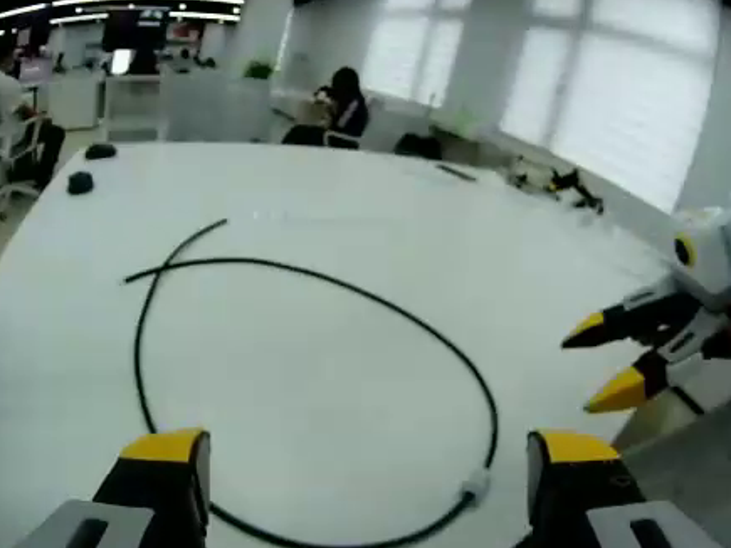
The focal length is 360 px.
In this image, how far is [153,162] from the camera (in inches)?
30.20

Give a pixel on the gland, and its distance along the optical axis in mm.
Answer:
(471, 488), 251 mm

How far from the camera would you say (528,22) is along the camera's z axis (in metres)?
2.177

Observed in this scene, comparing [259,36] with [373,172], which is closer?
[373,172]

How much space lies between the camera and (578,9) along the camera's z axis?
179.0cm

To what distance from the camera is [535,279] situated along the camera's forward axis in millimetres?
663

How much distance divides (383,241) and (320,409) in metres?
0.394

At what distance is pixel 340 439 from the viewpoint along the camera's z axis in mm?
280

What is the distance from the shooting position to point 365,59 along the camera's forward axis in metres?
3.906

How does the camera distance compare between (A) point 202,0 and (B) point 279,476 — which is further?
(A) point 202,0

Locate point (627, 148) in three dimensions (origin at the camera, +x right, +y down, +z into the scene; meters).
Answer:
(1.774, -0.849, 1.819)

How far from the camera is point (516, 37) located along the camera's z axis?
7.581 ft

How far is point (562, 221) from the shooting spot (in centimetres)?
122.2

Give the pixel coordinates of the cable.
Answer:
(242, 261)

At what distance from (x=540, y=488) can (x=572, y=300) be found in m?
0.659

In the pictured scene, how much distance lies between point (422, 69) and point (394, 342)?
361.3cm

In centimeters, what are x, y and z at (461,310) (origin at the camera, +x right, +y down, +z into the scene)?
(13.9, 5.2, 50.4)

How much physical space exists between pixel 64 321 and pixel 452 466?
427mm

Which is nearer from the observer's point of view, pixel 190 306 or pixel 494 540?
pixel 494 540
